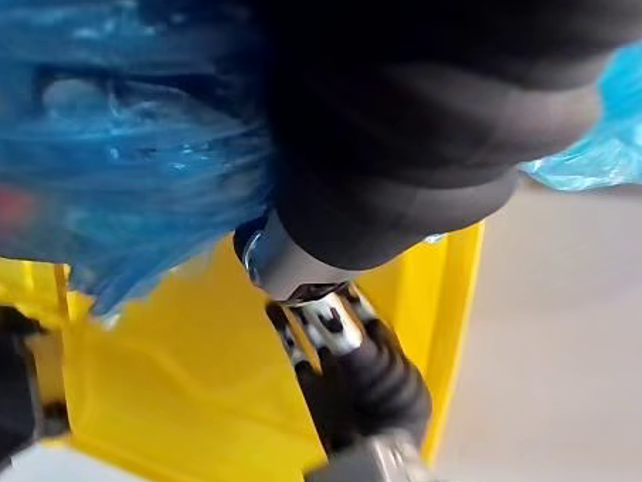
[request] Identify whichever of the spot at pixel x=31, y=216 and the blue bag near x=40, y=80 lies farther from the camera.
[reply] The spot at pixel x=31, y=216.
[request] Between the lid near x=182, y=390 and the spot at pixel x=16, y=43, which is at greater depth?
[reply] The lid near x=182, y=390.
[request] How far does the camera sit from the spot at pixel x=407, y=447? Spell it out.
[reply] Eighteen centimetres.
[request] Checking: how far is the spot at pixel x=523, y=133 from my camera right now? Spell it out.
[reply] Six centimetres.
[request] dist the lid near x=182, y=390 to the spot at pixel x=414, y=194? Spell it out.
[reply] Thirty-four centimetres.
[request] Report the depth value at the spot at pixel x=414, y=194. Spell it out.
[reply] Eight centimetres.
